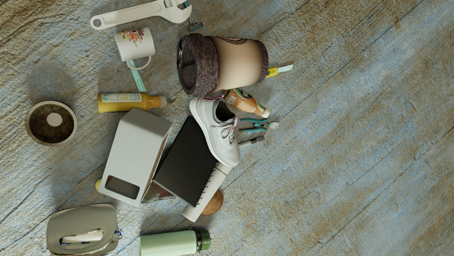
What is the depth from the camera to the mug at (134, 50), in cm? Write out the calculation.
Edges: (131, 30), (140, 69)
True size across the view ≈ 10.9 cm
Size in the image = √((140 − 131)² + (69 − 30)²) = 40 px
Focal length ≈ 330 px
Distance from the camera = focal length × true size / size in the image = 330 × 10.9 / 40 = 89.9 cm
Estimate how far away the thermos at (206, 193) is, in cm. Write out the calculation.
Edges: (225, 166), (187, 218)
True size across the view ≈ 21.2 cm
Size in the image = √((225 − 187)² + (218 − 166)²) = 64 px
Distance from the camera = focal length × true size / size in the image = 330 × 21.2 / 64 = 109.3 cm
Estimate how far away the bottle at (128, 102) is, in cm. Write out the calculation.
Edges: (97, 103), (167, 101)
True size across the view ≈ 19.8 cm
Size in the image = √((167 − 97)² + (103 − 101)²) = 70 px
Distance from the camera = focal length × true size / size in the image = 330 × 19.8 / 70 = 93.3 cm
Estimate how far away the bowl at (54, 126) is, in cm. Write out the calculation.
Edges: (25, 123), (77, 123)
True size across the view ≈ 13.9 cm
Size in the image = 77 − 25 = 52 px
Distance from the camera = focal length × true size / size in the image = 330 × 13.9 / 52 = 88.2 cm
